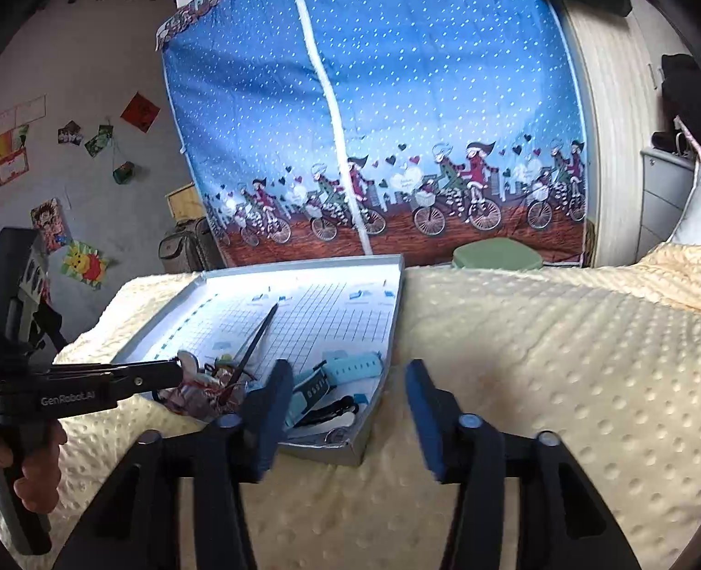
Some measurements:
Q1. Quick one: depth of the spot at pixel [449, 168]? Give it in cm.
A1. 71.4 centimetres

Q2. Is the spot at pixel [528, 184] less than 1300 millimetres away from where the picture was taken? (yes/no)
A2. yes

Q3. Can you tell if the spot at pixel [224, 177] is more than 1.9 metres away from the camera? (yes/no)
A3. no

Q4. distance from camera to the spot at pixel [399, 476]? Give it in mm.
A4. 147 millimetres

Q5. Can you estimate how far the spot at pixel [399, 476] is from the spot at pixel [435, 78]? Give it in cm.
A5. 85.0 centimetres

